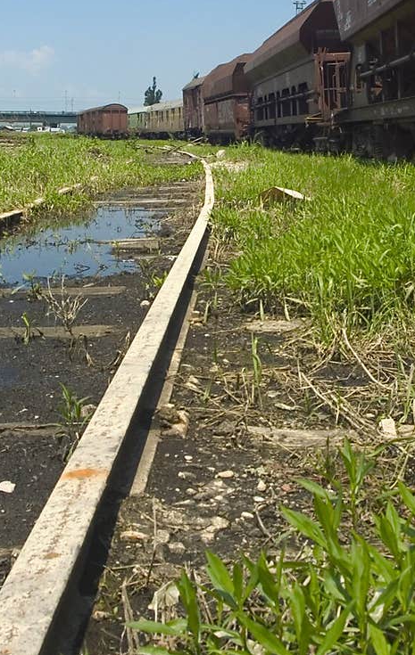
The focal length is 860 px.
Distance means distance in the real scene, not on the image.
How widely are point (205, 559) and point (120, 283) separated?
12.9ft

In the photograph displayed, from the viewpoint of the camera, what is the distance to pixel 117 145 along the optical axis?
103 ft

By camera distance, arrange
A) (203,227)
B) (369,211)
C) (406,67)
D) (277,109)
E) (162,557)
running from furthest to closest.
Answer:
(277,109), (406,67), (203,227), (369,211), (162,557)

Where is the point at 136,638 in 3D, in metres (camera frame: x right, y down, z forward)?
(-0.13, 0.60, 1.74)

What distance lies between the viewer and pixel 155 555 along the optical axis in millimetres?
2093

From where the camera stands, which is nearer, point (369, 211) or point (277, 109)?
point (369, 211)

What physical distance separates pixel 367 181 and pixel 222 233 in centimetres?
251

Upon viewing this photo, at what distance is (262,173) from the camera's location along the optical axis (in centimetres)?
1207

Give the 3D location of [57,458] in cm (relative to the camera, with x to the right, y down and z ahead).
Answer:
(-47, 41, 280)

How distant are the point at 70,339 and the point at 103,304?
0.97 meters

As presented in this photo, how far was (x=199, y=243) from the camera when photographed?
681 centimetres

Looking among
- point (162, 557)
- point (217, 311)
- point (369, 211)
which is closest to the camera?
point (162, 557)

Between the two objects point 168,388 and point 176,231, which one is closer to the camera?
point 168,388

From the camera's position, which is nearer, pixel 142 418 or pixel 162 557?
pixel 162 557

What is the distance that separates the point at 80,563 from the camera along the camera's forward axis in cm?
192

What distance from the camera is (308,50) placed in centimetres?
1813

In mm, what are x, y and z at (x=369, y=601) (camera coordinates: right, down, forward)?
(286, 480, 1559)

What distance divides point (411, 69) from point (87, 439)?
33.1ft

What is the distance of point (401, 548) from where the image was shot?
1589 millimetres

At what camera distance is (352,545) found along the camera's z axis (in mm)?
1660

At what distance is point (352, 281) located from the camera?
431cm

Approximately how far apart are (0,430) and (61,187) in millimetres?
9617

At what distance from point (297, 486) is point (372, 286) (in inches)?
78.4
